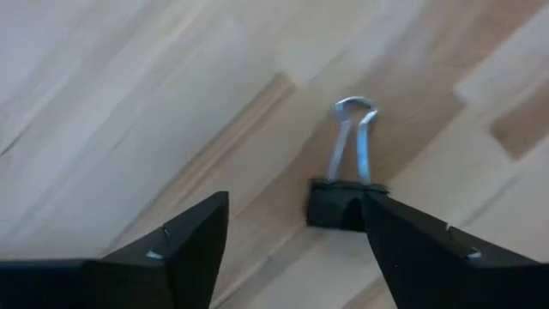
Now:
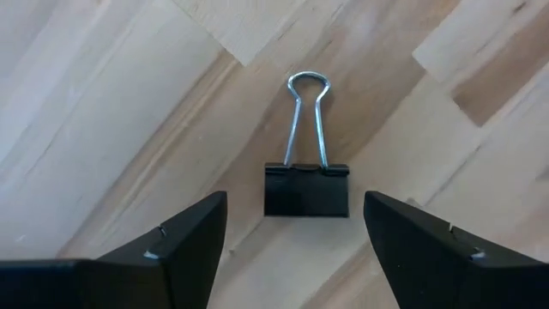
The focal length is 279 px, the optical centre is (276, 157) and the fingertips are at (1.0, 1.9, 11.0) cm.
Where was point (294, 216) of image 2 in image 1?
[333, 229]
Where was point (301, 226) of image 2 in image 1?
[339, 238]
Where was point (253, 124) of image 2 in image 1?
[302, 140]
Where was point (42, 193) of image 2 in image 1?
[101, 189]
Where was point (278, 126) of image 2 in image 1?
[324, 145]
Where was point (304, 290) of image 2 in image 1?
[333, 301]
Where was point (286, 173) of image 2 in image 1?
[328, 187]
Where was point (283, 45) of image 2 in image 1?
[335, 72]
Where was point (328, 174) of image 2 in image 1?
[368, 191]
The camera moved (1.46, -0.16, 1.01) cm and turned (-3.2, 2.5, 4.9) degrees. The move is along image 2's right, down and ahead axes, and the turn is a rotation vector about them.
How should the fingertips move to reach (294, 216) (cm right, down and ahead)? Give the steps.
Same point in image 1: (333, 229)
Lens distortion: small
Corrected for the turn = (333, 229) rotated by (3.2, -2.5, -4.9) degrees = (325, 208)
Disparity in x = 325 - 294 = 31 px
Pixels from centre = 325 - 276 = 49 px
Depth = (focal length × move right - pixels from centre × move ahead) / disparity = (279 × 1.46 - 49 × 1.01) / 31 = (407.34 - 49.49) / 31 = 357.85 / 31 = 11.5 cm
Right of the camera = (x - centre x) × depth / focal length = (294 - 276) × 11.5 / 279 = 0.7 cm
Down from the camera = (y - centre y) × depth / focal length = (216 - 157) × 11.5 / 279 = 2.4 cm
From the fingertips = (right, down, depth) - fingertips = (0.7, 2.4, 11.5) - (1.0, 1.9, 11.0) = (-0.3, 0.5, 0.5) cm
If I closed now, would that point be between the fingertips? yes
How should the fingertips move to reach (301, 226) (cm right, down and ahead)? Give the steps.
Same point in image 1: (339, 238)
Lens distortion: small
Corrected for the turn = (339, 238) rotated by (3.2, -2.5, -4.9) degrees = (331, 216)
Disparity in x = 331 - 301 = 30 px
Pixels from centre = 331 - 276 = 55 px
Depth = (focal length × move right - pixels from centre × move ahead) / disparity = (279 × 1.46 - 55 × 1.01) / 30 = (407.34 - 55.55) / 30 = 351.79 / 30 = 11.7 cm
Right of the camera = (x - centre x) × depth / focal length = (301 - 276) × 11.7 / 279 = 1.0 cm
Down from the camera = (y - centre y) × depth / focal length = (226 - 157) × 11.7 / 279 = 2.9 cm
From the fingertips = (right, down, depth) - fingertips = (1.0, 2.9, 11.7) - (1.0, 1.9, 11.0) = (0.0, 1.0, 0.7) cm
If I closed now, would that point be between the fingertips? maybe
